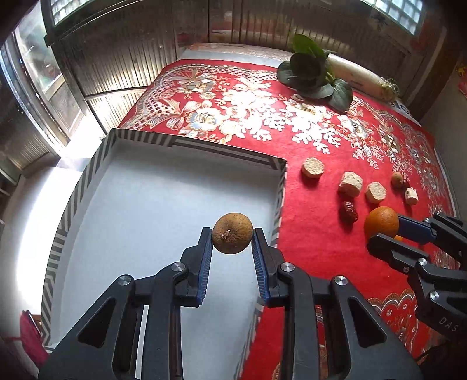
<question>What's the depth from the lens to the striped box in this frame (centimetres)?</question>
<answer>Approx. 19.7 cm</answer>
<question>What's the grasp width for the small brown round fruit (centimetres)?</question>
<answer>Approx. 2.6 cm</answer>
